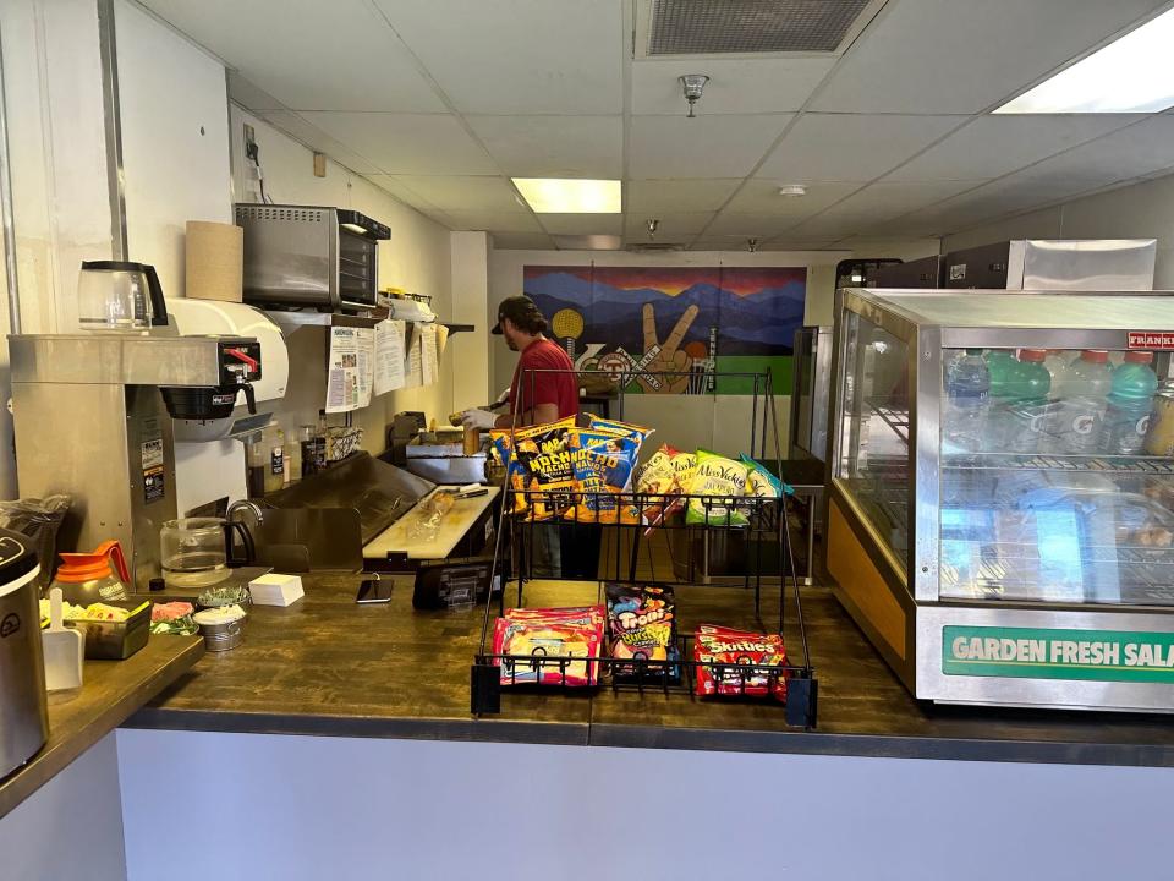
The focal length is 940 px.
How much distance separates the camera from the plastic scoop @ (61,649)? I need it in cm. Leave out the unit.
147.6
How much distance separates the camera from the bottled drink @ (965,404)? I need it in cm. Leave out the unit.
165.1
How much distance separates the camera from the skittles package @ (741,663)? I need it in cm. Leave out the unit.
156.7
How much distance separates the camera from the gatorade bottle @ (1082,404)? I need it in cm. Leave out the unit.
169.6
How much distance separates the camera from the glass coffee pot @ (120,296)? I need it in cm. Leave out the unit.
202.2
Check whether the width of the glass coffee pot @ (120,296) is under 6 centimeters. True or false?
false
